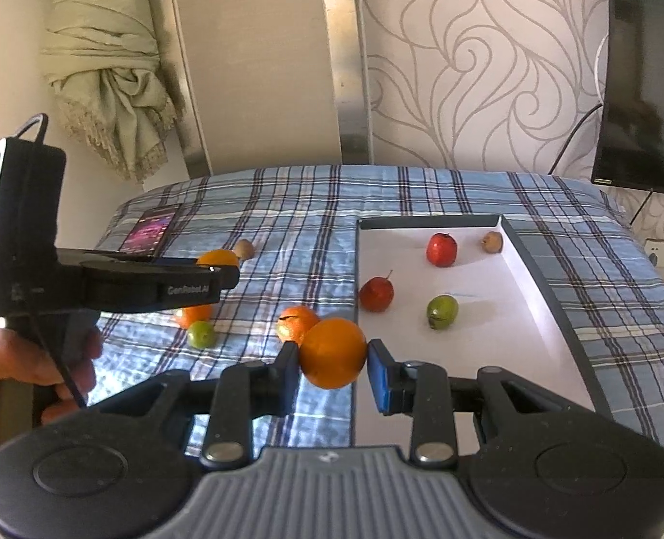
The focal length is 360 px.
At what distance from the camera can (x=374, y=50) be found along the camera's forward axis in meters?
0.561

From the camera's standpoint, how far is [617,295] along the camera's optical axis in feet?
1.002

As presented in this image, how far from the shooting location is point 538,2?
1.414 feet

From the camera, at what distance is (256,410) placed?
8.9 centimetres

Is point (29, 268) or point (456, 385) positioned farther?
point (29, 268)

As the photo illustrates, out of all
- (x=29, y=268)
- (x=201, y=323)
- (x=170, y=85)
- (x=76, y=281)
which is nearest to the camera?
(x=29, y=268)

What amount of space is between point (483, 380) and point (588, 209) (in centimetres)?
51.5

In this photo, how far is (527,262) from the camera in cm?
31.6

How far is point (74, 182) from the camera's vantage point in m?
0.560

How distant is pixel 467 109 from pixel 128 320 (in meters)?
0.654

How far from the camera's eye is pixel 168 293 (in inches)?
6.34

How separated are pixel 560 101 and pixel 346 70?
422mm

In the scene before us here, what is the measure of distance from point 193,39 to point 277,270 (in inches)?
19.50

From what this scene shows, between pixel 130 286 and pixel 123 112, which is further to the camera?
pixel 123 112

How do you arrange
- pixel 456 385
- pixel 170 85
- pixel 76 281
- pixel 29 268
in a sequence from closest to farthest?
pixel 456 385 < pixel 29 268 < pixel 76 281 < pixel 170 85

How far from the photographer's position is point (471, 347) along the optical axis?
0.935 ft

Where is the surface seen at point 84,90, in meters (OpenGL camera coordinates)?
(-0.424, 0.304, -0.448)

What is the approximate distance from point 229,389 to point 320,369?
56 millimetres

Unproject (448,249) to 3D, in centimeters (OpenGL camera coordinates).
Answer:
(12.1, 2.0, -36.0)

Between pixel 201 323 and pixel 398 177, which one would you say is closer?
pixel 201 323

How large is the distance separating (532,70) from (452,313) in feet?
1.778

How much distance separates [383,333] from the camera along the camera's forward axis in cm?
30.9

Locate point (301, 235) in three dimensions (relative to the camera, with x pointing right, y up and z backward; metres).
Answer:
(-0.038, 0.043, -0.454)
